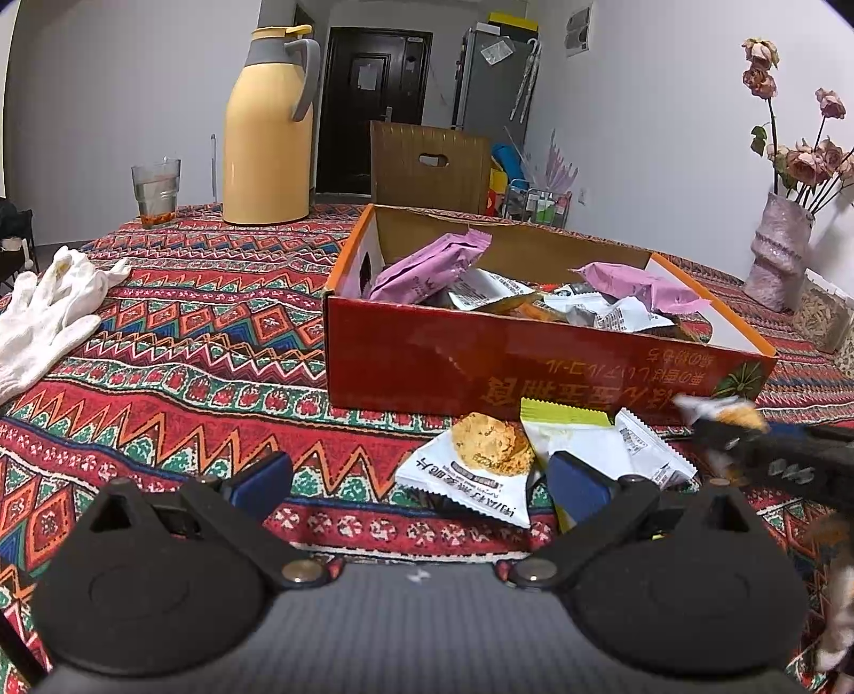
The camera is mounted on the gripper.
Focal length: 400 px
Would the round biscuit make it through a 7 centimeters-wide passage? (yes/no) Yes
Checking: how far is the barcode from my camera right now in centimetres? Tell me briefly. The camera is separated from the barcode by 19.8 centimeters.
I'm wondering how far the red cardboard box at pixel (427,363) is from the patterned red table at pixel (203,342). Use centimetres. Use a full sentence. The real-world distance between the patterned red table and the red cardboard box is approximately 16.8 centimeters.
